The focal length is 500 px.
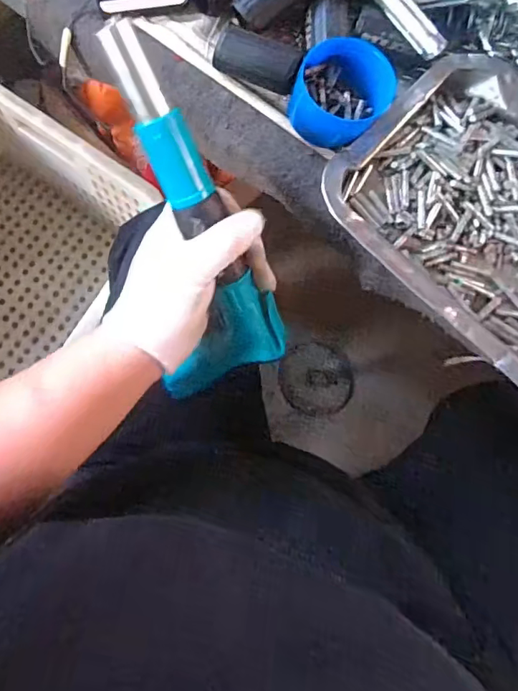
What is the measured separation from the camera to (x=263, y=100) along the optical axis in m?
0.365

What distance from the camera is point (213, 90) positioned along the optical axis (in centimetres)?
35.9

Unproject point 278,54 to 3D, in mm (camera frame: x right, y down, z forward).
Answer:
(16, -208, 327)

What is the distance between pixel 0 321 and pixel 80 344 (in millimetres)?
683

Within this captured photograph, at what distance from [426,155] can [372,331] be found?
24.80 inches

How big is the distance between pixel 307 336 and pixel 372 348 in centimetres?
11.9

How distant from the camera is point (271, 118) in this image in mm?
365

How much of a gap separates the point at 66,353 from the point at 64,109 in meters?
0.552

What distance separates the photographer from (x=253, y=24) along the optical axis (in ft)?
1.148

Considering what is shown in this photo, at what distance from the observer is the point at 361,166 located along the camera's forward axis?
356 millimetres

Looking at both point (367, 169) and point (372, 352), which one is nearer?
point (367, 169)

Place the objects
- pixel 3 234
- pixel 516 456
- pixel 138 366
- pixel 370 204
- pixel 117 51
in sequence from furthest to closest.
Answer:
1. pixel 3 234
2. pixel 516 456
3. pixel 370 204
4. pixel 138 366
5. pixel 117 51

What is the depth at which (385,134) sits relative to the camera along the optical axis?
0.357 metres

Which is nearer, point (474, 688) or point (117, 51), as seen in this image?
point (117, 51)

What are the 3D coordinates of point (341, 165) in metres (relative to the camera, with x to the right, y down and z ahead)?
(0.057, -0.125, 0.336)

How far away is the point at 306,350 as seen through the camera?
0.981 meters

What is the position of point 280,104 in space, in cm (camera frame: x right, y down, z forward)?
(1.8, -18.8, 36.6)

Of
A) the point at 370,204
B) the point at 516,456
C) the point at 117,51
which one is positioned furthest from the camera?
the point at 516,456

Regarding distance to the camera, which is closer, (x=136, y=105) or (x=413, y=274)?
(x=136, y=105)

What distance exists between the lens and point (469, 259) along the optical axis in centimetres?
37.7

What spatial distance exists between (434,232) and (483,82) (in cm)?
12.7

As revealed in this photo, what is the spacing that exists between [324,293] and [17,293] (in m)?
0.577

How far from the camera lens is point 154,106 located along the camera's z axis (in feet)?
0.893
